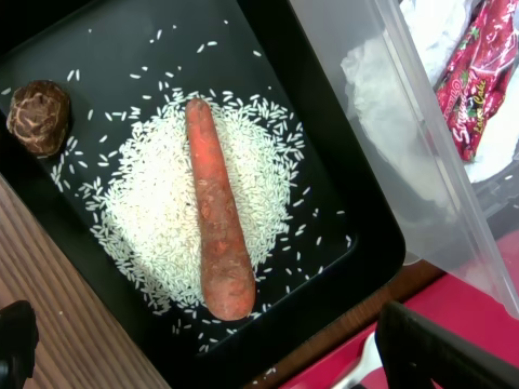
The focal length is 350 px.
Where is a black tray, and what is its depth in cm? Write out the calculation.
Position in the image: (20, 41)
Edges: (52, 237), (311, 49)
Size in pixels = √((311 − 52)² + (237 − 49)²) = 320 px
Actual size ≈ 18.7 cm
Depth = focal length × actual size ÷ size in pixels = 350 × 18.7 ÷ 320 = 20.5 cm
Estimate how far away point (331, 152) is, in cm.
24.8
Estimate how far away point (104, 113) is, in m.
0.23
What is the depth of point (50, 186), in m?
0.22
